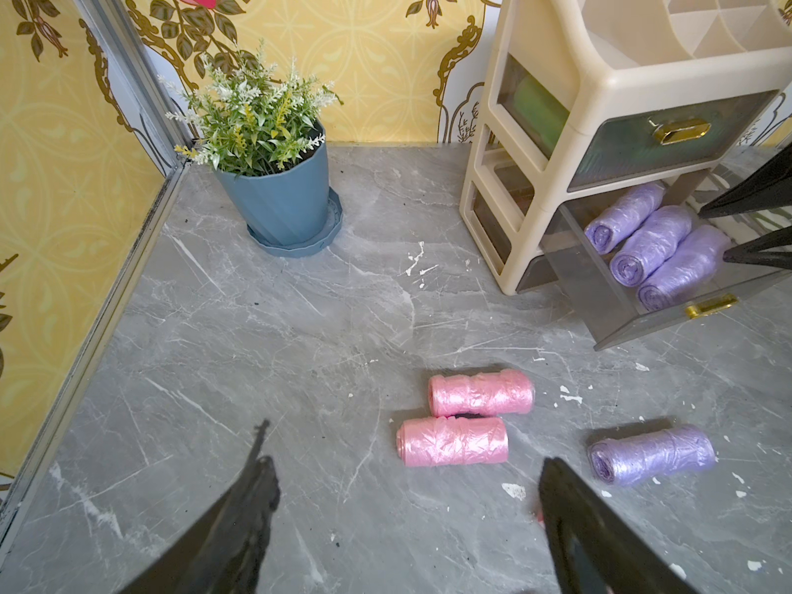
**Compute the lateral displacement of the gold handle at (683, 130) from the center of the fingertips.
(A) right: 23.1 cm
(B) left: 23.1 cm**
A

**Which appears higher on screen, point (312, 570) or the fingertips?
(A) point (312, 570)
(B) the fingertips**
B

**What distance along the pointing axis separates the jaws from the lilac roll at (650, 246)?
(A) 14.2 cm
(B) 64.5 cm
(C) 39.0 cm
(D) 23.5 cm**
D

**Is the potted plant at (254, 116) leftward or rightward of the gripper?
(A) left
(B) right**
A

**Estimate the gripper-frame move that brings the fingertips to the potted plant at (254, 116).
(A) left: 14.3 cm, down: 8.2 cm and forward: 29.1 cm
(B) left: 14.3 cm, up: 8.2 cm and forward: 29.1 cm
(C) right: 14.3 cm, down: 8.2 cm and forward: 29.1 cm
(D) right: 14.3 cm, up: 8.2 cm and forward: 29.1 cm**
B

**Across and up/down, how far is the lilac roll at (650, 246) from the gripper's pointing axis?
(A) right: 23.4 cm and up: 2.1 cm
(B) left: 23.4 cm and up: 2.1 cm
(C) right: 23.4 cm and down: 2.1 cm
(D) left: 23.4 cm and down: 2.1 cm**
C

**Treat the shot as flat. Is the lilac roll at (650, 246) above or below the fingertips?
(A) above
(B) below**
A

